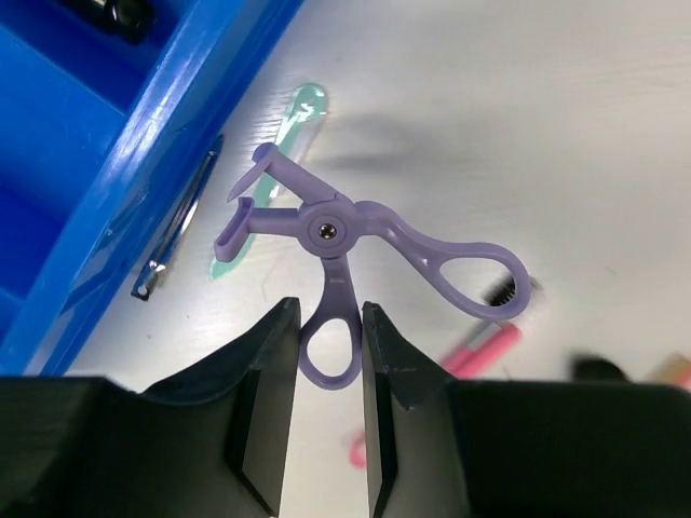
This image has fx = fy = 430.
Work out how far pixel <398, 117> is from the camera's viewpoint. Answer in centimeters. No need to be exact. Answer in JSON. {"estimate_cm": 19}
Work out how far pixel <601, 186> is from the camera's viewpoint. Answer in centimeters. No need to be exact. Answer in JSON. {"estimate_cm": 20}
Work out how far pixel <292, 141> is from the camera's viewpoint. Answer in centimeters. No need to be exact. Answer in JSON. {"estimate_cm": 19}
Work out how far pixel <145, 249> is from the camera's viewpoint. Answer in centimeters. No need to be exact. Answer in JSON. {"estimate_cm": 21}
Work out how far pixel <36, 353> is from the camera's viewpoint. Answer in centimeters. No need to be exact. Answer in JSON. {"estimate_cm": 14}
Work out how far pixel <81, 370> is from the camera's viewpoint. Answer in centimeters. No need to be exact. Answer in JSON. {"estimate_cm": 24}
